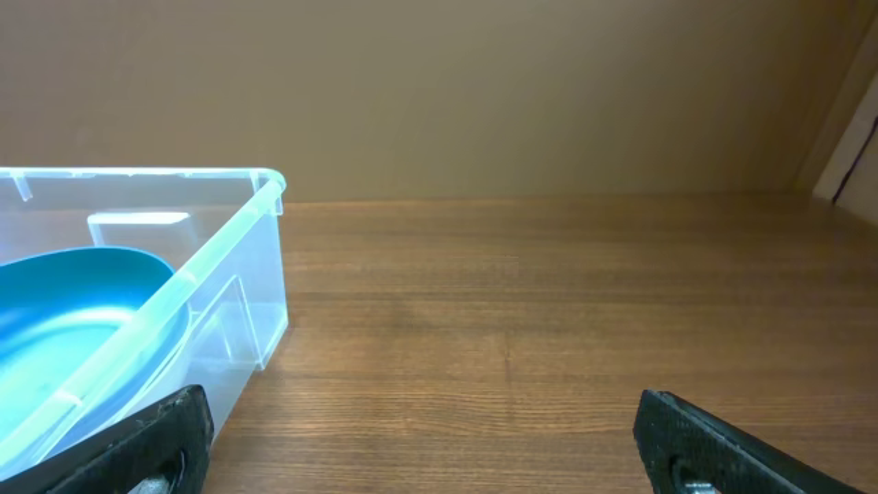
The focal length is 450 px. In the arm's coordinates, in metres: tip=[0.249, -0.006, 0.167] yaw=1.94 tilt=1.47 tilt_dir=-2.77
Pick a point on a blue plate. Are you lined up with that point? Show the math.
Blue plate: pixel (74, 292)
Spot straight below the gripper: below the image
Offset right in the image ≈ -0.295 m
Offset up in the image ≈ 0.224 m
Image right, in the arm's axes = (cos(yaw), sin(yaw)) = (cos(1.94), sin(1.94)) = (-0.361, 0.933)
Image up, in the arm's axes = (-sin(yaw), cos(yaw)) = (-0.933, -0.361)
Move = offset right × image right + offset up × image up = -0.295 × (-0.361, 0.933) + 0.224 × (-0.933, -0.361) = (-0.102, -0.356) m
New position = tip + move = (0.249, -0.006) + (-0.102, -0.356) = (0.147, -0.362) m
Distance to move = √((-0.102)² + (-0.356)²) = 0.370 m
Lined up (within 0.02 m)? 0.370 ≥ 0.02, so no
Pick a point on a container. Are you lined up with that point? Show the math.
Container: pixel (194, 214)
Spot straight below the gripper: below the image
Offset right in the image ≈ -0.209 m
Offset up in the image ≈ 0.276 m
Image right, in the arm's axes = (cos(yaw), sin(yaw)) = (cos(1.94), sin(1.94)) = (-0.361, 0.933)
Image up, in the arm's axes = (-sin(yaw), cos(yaw)) = (-0.933, -0.361)
Move = offset right × image right + offset up × image up = -0.209 × (-0.361, 0.933) + 0.276 × (-0.933, -0.361) = (-0.182, -0.295) m
New position = tip + move = (0.249, -0.006) + (-0.182, -0.295) = (0.067, -0.301) m
Distance to move = √((-0.182)² + (-0.295)²) = 0.347 m
Lined up (within 0.02 m)? 0.347 ≥ 0.02, so no
